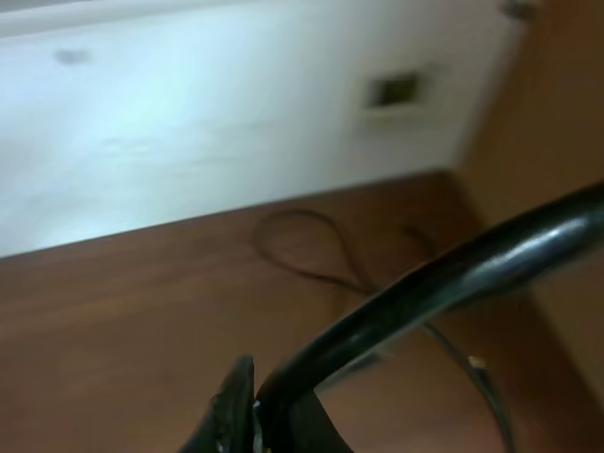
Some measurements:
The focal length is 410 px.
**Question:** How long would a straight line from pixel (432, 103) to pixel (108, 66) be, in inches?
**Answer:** 17.7 inches

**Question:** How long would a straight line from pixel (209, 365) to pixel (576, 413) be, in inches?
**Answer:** 20.0 inches

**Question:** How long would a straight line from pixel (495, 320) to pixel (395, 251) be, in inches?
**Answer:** 7.1 inches

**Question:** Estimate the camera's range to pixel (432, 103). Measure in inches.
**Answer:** 24.6 inches

